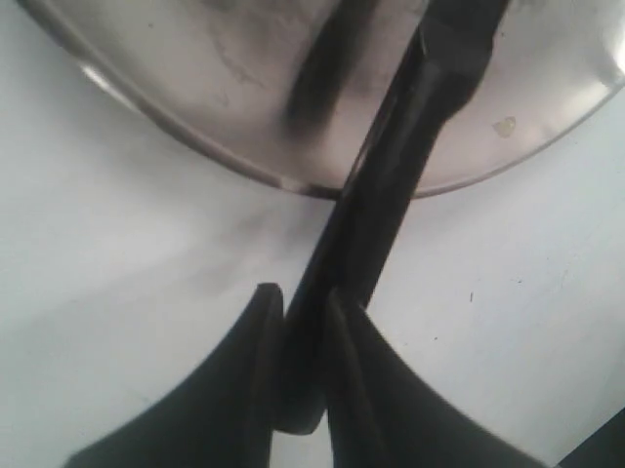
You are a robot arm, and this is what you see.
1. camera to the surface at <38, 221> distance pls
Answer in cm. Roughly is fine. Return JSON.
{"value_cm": 11}
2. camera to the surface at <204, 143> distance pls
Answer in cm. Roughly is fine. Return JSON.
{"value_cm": 12}
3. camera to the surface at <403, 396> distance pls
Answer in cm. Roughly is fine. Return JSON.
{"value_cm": 7}
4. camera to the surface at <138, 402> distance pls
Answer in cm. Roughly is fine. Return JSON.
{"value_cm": 15}
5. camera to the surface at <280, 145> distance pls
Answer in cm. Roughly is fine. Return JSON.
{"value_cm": 13}
